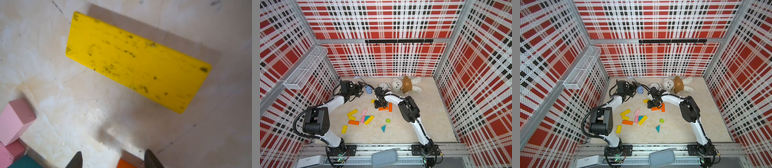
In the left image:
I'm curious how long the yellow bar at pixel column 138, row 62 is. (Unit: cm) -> My estimate is 9 centimetres.
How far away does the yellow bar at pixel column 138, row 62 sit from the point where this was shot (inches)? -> Its depth is about 3 inches.
